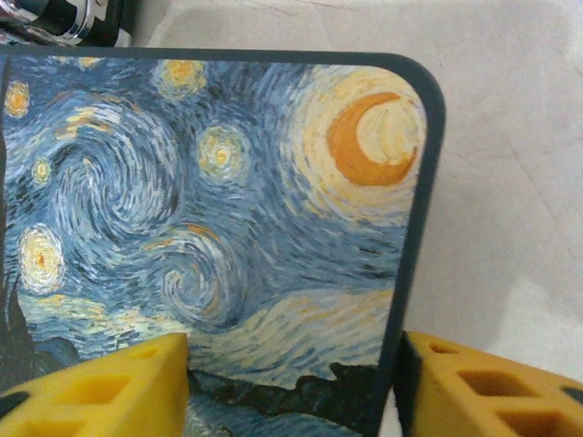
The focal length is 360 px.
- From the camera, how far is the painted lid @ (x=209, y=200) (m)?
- around 0.089 m
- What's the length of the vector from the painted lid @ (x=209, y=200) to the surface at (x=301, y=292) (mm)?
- around 32 mm
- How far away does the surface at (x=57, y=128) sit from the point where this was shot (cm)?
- around 10.9 cm
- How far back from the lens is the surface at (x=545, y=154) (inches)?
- around 4.9 in
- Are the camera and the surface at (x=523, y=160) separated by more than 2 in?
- yes
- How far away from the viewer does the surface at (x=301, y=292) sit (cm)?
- around 8.0 cm
